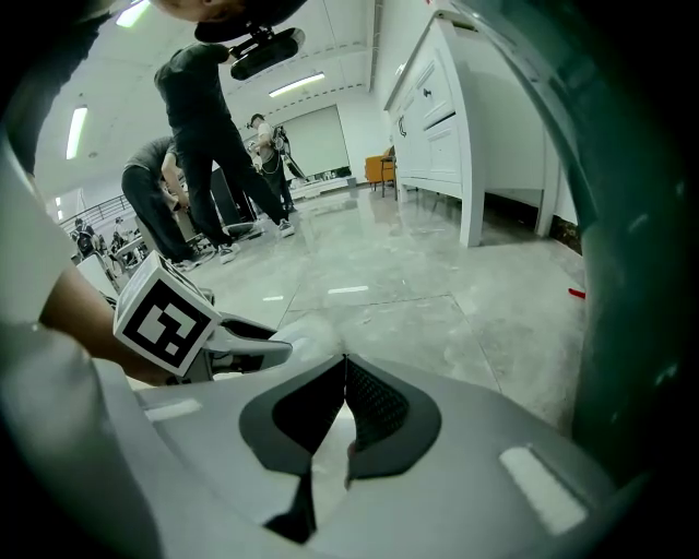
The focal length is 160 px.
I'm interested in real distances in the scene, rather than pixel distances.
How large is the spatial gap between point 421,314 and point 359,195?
88.30 inches

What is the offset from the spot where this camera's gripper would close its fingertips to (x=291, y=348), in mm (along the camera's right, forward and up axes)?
(-68, 92, -44)

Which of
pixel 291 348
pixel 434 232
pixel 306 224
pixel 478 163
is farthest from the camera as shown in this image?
pixel 306 224

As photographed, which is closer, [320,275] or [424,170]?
[320,275]

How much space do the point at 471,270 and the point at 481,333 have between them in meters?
0.210

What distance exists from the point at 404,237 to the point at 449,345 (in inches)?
19.29

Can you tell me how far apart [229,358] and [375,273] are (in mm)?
392

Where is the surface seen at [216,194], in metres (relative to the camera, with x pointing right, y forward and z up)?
(-2.070, 2.040, 1.258)

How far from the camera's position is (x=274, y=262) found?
0.708 metres

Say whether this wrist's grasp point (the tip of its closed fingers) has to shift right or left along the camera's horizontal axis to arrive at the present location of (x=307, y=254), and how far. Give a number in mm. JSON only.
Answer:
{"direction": "left", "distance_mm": 169}

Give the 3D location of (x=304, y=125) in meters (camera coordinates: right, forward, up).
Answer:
(-1.095, 3.176, 3.704)

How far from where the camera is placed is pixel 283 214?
3.562 ft

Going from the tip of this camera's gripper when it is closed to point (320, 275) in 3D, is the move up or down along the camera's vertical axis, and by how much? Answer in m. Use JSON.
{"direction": "up", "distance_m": 0.050}

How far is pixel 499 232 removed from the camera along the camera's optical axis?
0.530 metres

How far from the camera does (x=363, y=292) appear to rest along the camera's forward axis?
0.407 metres

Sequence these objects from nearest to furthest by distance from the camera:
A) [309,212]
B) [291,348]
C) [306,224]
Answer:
1. [291,348]
2. [306,224]
3. [309,212]

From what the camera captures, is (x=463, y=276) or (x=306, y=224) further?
(x=306, y=224)

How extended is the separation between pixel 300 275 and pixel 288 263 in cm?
14.9

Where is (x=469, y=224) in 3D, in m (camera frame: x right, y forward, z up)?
(0.384, 0.446, 0.161)

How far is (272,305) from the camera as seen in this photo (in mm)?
434

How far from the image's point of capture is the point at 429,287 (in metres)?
0.366

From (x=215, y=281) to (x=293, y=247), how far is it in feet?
1.436

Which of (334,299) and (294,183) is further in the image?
(294,183)

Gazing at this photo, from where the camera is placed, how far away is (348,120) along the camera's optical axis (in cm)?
301.8

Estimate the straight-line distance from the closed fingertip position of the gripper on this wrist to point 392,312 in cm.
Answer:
24.3

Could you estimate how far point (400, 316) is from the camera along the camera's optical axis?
1.039 feet

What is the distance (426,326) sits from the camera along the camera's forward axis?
0.280m
